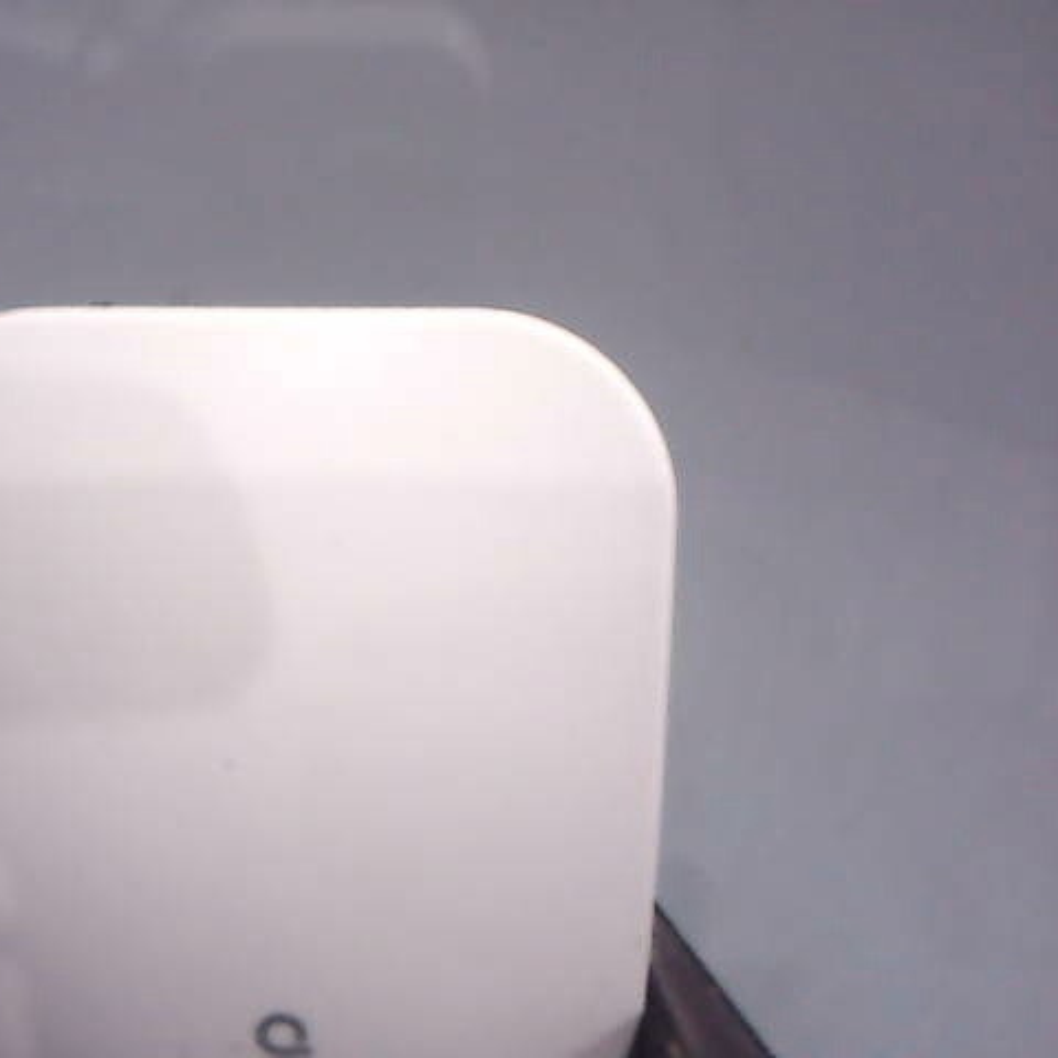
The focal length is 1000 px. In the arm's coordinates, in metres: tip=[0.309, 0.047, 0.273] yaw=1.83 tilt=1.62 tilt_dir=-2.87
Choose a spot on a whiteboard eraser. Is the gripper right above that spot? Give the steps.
Whiteboard eraser: pixel (267, 686)
Going straight down, the gripper lands at: (306, 915)
Error right in the picture ~ -0.010 m
Error up in the picture ~ -0.006 m, ignoring height (the point only appears above the landing spot because of the viewpoint)
Picture right, in the arm's axes = (cos(yaw), sin(yaw)) = (cos(1.83), sin(1.83)) = (-0.256, 0.967)
Picture up, in the arm's axes = (-sin(yaw), cos(yaw)) = (-0.967, -0.256)
Move = error right * picture right + error up * picture up = -0.010 * (-0.256, 0.967) + (-0.006) * (-0.967, -0.256) = (0.008, -0.008) m
New position = tip + move = (0.309, 0.047) + (0.008, -0.008) = (0.317, 0.039) m
Length of the move = sqrt(0.008**2 + (-0.008)**2) = 0.011 m
Lined up (within 0.02 m)? 0.011 < 0.02, so yes
